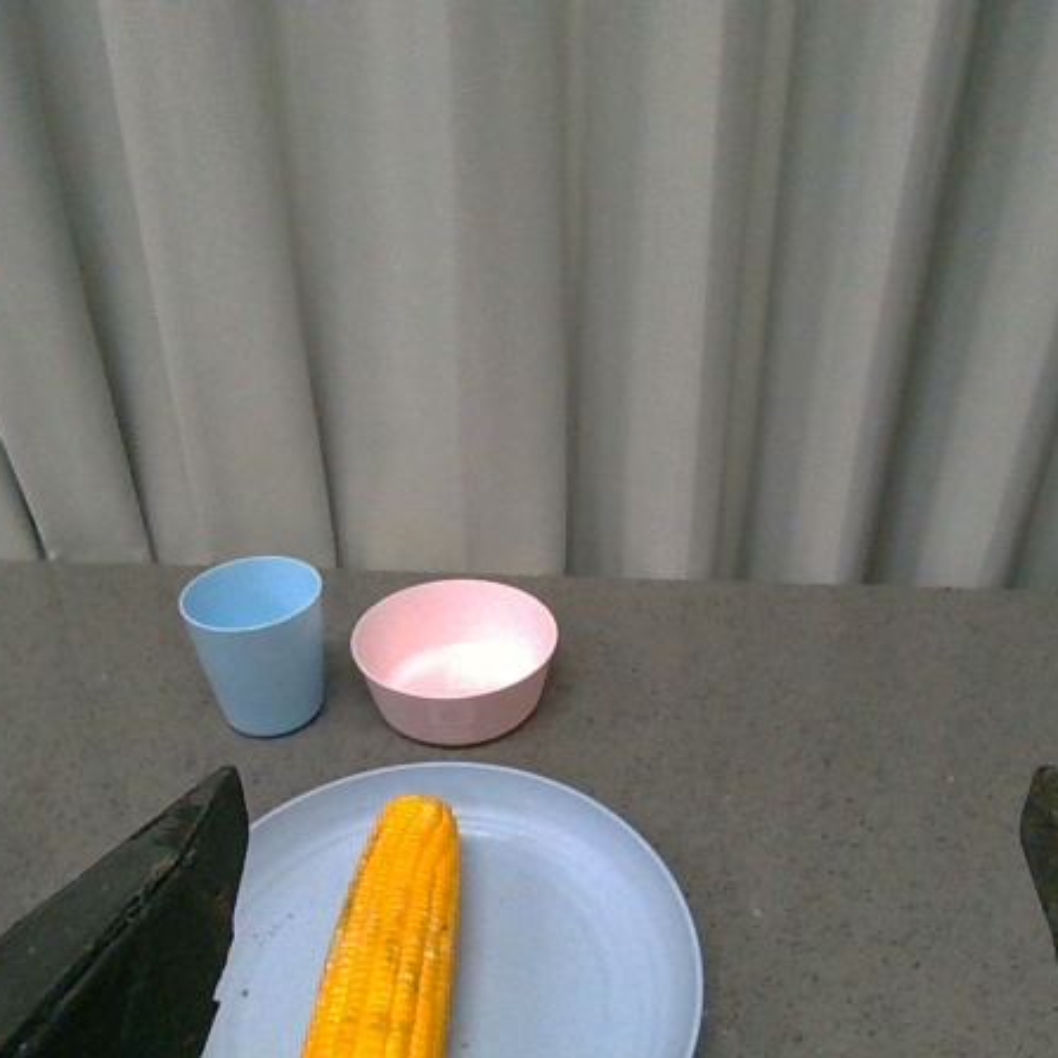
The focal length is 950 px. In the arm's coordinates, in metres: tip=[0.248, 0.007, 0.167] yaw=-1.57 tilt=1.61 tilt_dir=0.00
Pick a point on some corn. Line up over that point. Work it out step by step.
Corn: pixel (372, 1054)
Spot straight below the gripper: below the picture
Error right in the picture ≈ -0.070 m
Error up in the picture ≈ 0.126 m
Picture right, in the arm's axes = (cos(yaw), sin(yaw)) = (cos(-1.57), sin(-1.57)) = (0.001, -1.000)
Picture up, in the arm's axes = (-sin(yaw), cos(yaw)) = (1.000, 0.001)
Move = error right × picture right + error up × picture up = -0.070 × (0.001, -1.000) + 0.126 × (1.000, 0.001) = (0.126, 0.070) m
Target = tip + move = (0.248, 0.007) + (0.126, 0.070) = (0.374, 0.077) m
Length of the move = √(0.126² + 0.070²) = 0.144 m
Lined up before moving (within 0.02 m)? 0.144 ≥ 0.02, so no
